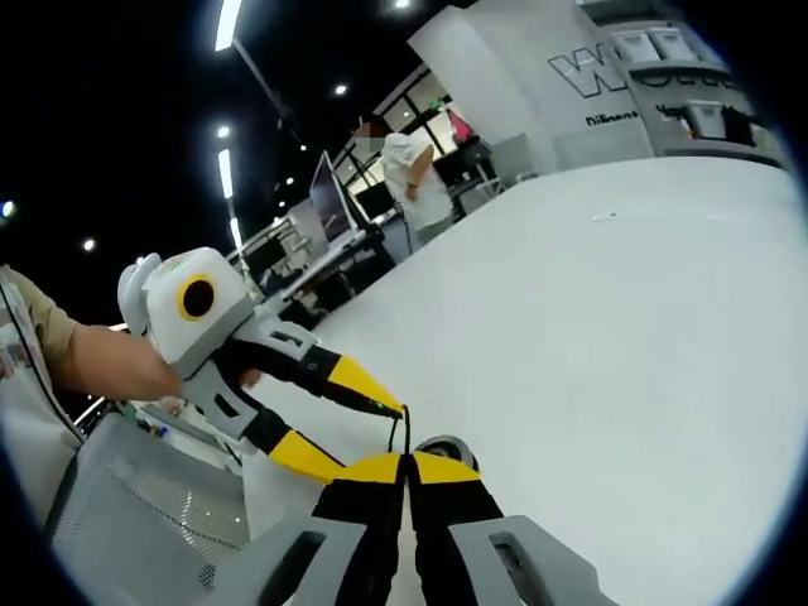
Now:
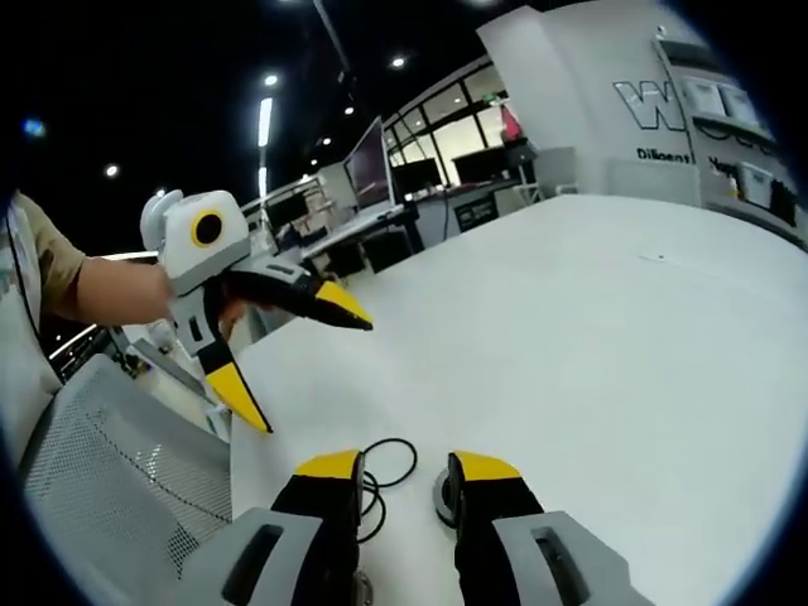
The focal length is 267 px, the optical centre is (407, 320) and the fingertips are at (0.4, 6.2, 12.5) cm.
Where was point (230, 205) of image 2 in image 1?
[218, 263]
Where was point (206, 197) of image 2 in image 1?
[188, 259]
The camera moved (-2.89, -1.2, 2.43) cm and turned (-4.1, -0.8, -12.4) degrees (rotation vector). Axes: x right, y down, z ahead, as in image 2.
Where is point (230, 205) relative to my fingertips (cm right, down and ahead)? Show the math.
In image 1: (218, 263)
Lens distortion: too large to triangulate
Depth by eye ≈ 15.7 cm
Right of the camera ≈ -13.5 cm
Down from the camera ≈ -8.8 cm
Offset = (right, down, depth) − fingertips = (-13.5, -8.8, 15.7) − (0.4, 6.2, 12.5) = (-13.9, -15.0, 3.2) cm
Would closing now pinch that exact spot? no
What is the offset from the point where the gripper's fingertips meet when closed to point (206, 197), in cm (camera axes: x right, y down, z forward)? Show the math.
In image 1: (188, 259)
Lens distortion: too large to triangulate
Depth by eye ≈ 13.9 cm
Right of the camera ≈ -14.7 cm
Down from the camera ≈ -9.0 cm
Offset = (right, down, depth) − fingertips = (-14.7, -9.0, 13.9) − (0.4, 6.2, 12.5) = (-15.1, -15.2, 1.4) cm
Would closing now pinch that exact spot? no
